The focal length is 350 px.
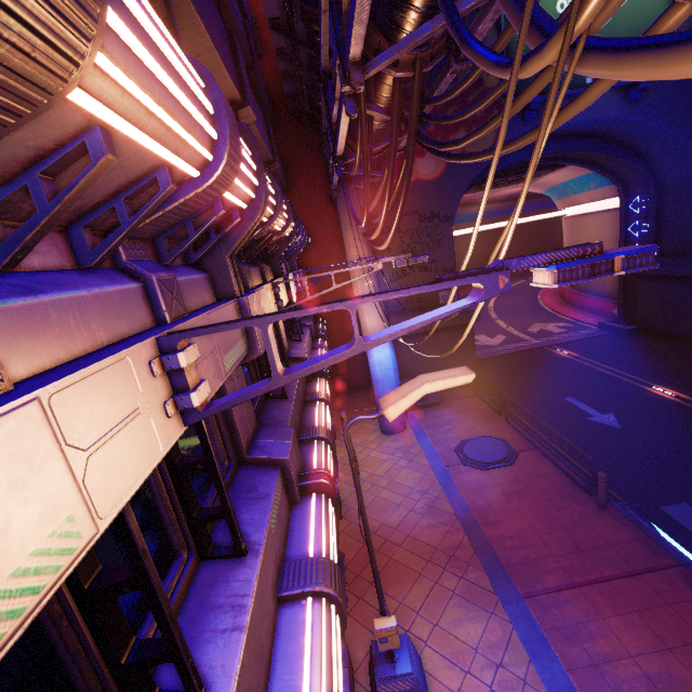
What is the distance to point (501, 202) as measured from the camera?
50750 millimetres

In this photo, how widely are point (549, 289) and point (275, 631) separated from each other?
44275 mm

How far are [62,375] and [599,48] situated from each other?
343 centimetres

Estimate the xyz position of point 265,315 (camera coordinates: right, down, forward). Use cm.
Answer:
(-53, -20, 229)

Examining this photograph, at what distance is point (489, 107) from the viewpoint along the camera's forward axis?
15930 millimetres

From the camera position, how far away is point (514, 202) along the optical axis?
52656mm

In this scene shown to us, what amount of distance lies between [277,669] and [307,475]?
244cm

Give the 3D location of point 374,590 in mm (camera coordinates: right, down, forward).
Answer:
(702, 6000, 8477)

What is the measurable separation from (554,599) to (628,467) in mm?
6010

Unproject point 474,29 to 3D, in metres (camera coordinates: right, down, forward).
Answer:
(1.92, -4.73, 5.18)

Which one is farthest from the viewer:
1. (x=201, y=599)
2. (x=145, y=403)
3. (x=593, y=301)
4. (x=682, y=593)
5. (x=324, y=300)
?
(x=593, y=301)

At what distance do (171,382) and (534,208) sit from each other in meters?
67.5

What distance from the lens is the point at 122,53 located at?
4.46ft

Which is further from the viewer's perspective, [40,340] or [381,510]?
[381,510]

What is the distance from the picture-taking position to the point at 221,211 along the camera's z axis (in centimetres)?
329

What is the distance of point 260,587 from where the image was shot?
3.11 meters

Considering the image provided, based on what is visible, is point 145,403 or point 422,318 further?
point 422,318

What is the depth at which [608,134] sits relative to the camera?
1856 cm

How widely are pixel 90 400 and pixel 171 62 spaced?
174 centimetres

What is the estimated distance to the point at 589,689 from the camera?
6.03 metres

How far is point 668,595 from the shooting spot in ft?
23.7

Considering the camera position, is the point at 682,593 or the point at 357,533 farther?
the point at 357,533

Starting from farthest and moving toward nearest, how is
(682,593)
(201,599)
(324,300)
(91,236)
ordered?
(324,300), (682,593), (201,599), (91,236)
